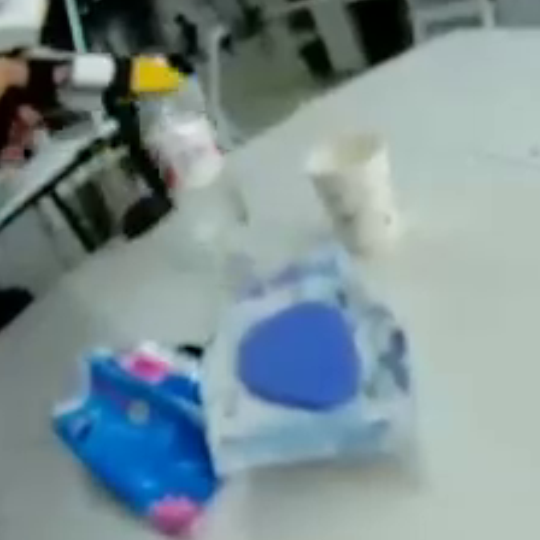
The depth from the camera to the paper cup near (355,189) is 37.8 cm.
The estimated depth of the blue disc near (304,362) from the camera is 31.7 cm.
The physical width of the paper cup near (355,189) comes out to 5.3 cm.
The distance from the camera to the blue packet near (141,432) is 30.2 cm.
